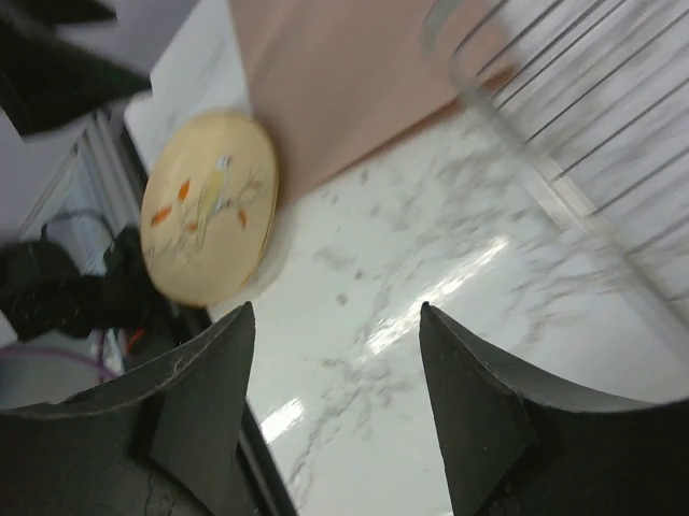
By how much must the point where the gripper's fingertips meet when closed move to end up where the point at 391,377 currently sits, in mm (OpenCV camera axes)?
(39, 70, 172)

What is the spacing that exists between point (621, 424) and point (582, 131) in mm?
277

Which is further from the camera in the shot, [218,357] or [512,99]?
[512,99]

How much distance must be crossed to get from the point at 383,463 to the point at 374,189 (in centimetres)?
21.5

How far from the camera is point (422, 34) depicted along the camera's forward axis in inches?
12.47

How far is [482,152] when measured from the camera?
30.3 cm

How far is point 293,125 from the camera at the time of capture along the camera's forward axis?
1.296 ft

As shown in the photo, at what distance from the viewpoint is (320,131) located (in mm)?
373

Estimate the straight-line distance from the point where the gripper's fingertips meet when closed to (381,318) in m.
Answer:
0.19

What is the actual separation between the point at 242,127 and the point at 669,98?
33.7 cm

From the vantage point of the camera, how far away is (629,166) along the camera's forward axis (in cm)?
25.4

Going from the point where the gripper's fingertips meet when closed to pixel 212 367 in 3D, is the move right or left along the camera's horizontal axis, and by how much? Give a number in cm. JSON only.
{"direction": "left", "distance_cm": 2.9}

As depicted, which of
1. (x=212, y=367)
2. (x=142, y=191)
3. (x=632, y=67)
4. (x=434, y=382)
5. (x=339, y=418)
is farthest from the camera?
(x=142, y=191)

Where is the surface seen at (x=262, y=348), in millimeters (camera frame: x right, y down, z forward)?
(-75, 84, 394)

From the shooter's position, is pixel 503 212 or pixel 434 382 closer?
pixel 434 382

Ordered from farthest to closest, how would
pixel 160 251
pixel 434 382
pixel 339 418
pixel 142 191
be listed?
pixel 142 191 > pixel 160 251 > pixel 339 418 > pixel 434 382

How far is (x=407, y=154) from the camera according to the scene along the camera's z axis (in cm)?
33.5

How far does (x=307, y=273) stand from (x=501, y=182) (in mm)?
177

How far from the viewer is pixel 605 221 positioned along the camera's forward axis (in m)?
0.26

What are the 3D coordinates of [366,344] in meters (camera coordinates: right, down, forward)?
(0.019, 0.068, 0.335)

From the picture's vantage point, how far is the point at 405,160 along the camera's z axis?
33.6cm

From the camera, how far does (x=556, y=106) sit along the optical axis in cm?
28.0

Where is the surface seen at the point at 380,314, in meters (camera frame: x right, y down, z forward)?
(0.030, 0.044, 0.332)

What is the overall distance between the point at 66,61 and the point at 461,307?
0.975 ft

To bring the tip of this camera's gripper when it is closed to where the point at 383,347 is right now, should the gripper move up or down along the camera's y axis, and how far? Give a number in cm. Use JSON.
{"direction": "down", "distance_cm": 4.8}

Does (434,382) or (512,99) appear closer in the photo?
(434,382)

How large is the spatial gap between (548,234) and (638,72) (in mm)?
112
